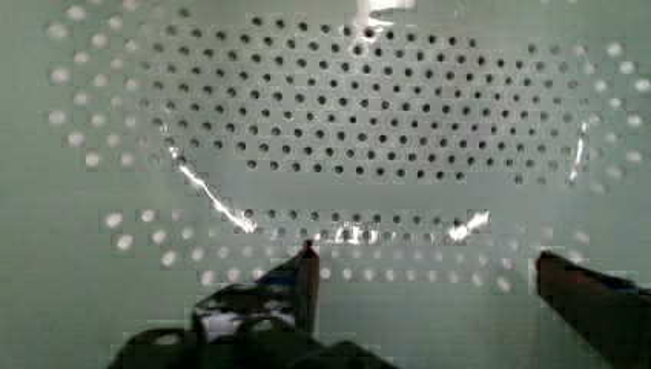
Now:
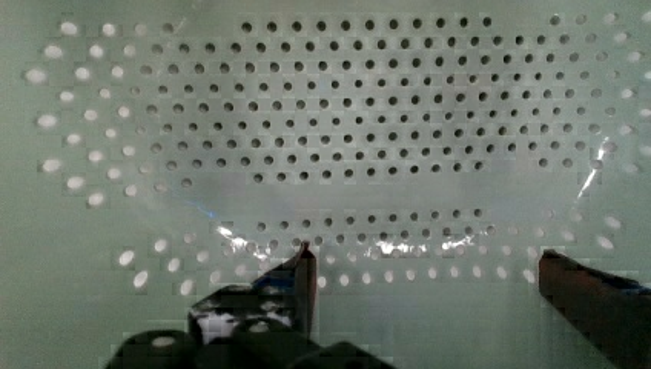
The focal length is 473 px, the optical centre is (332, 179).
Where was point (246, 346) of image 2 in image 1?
on the gripper
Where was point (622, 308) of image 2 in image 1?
on the gripper
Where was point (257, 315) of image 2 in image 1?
on the gripper
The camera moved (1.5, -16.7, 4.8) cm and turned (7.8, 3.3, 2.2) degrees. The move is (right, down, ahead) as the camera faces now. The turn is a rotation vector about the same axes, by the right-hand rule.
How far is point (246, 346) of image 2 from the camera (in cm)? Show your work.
Match in image 1: it moves with the camera, so can't triangulate
Estimated depth ≈ 9.8 cm
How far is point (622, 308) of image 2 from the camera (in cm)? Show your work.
Match in image 1: it moves with the camera, so can't triangulate
Estimated depth ≈ 12.4 cm
